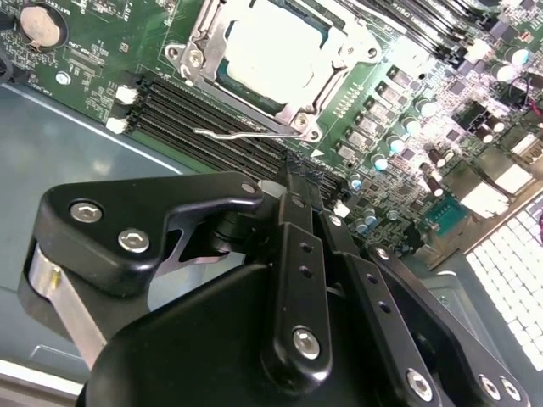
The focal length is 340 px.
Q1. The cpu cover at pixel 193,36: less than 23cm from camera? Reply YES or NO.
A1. YES

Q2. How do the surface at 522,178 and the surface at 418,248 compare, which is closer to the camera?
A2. surface at 522,178

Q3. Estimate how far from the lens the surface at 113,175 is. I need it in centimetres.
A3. 19.9

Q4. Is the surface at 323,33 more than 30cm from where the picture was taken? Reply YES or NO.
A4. NO

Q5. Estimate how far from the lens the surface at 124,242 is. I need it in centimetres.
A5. 7.0

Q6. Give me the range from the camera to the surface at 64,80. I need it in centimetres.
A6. 19.7

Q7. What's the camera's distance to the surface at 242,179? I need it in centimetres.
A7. 11.5

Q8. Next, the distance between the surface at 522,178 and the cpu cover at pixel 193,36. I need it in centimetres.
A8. 19.7

